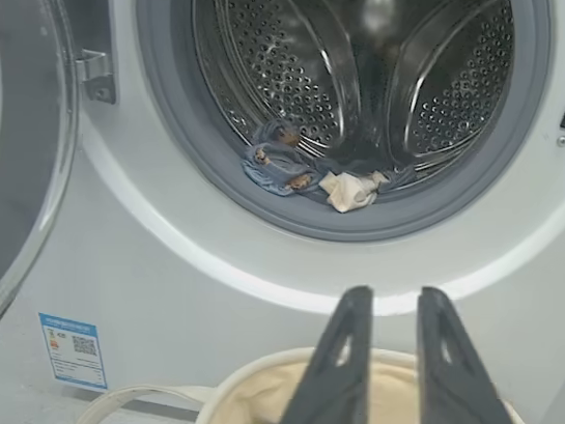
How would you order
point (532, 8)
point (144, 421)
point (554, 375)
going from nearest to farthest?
point (532, 8), point (554, 375), point (144, 421)

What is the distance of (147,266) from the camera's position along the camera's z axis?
1.877ft

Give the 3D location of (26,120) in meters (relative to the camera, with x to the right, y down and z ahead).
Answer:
(-0.161, -0.058, 0.377)

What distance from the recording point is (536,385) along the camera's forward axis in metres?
0.516

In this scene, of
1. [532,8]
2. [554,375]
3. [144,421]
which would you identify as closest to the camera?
[532,8]

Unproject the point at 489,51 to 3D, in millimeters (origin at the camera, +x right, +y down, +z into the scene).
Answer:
(290, -232, 697)

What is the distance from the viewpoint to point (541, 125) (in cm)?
40.2

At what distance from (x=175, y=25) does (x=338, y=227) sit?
226mm

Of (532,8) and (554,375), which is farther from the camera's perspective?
(554,375)

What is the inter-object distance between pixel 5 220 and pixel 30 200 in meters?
0.021

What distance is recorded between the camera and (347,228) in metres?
0.507

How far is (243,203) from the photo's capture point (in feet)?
1.715

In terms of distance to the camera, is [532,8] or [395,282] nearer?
[532,8]

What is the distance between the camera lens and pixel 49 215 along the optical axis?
1.205 feet

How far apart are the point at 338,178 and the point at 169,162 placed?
163mm

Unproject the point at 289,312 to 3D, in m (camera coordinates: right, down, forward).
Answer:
(0.007, 0.108, 0.551)

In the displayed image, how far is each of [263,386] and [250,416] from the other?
0.121 feet

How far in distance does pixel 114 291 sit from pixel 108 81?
0.759ft

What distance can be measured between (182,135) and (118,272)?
17.8cm

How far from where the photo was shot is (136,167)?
536mm

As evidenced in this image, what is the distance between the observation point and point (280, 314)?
1.826ft

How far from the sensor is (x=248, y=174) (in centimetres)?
54.1

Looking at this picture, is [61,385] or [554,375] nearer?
[554,375]
